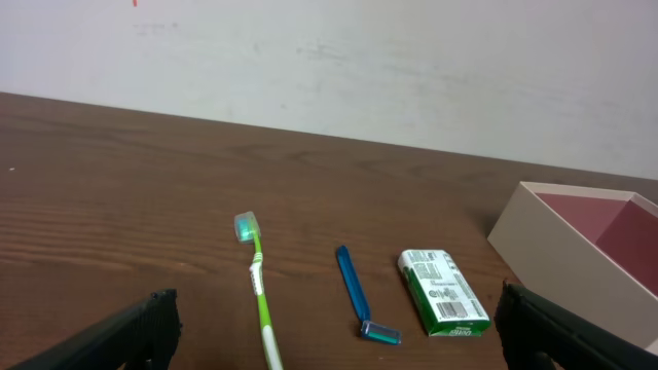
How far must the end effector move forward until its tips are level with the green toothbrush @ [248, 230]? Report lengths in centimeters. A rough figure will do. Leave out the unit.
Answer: 22
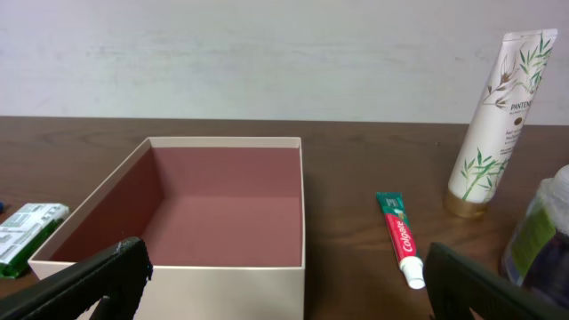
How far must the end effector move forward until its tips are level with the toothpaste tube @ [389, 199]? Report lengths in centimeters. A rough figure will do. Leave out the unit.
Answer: 24
